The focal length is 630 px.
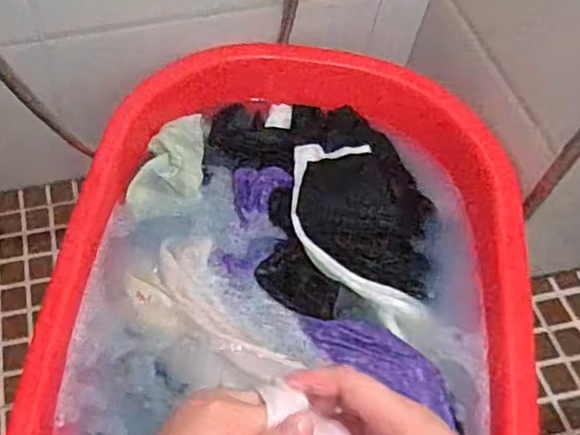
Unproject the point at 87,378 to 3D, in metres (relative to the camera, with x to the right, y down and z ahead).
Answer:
(-0.206, 0.164, 0.631)

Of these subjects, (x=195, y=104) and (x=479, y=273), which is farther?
(x=195, y=104)

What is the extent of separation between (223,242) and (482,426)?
31.4cm

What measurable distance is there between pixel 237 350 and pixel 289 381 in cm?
32.2

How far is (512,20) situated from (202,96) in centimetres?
37.7

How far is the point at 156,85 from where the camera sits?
30.68 inches

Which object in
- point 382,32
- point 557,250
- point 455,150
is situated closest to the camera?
point 455,150

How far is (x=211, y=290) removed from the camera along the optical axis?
0.71m

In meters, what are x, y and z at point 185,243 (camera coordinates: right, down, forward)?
(-0.123, 0.030, 0.736)

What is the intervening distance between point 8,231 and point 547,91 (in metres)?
0.75

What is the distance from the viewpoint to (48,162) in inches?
36.58

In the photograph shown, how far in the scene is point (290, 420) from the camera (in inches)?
13.00

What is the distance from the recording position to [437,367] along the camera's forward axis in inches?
27.30

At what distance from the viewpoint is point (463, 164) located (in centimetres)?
79.6

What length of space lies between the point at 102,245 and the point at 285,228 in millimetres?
213

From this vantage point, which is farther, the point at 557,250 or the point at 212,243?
the point at 557,250

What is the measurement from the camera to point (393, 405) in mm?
347

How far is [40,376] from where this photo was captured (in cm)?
60.8

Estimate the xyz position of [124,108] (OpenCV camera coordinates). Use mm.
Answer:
(-203, -133, 747)

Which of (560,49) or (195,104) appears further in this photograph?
(195,104)

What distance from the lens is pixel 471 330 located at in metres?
0.72

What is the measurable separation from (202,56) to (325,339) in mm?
390

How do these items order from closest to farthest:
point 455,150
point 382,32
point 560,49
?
1. point 560,49
2. point 455,150
3. point 382,32
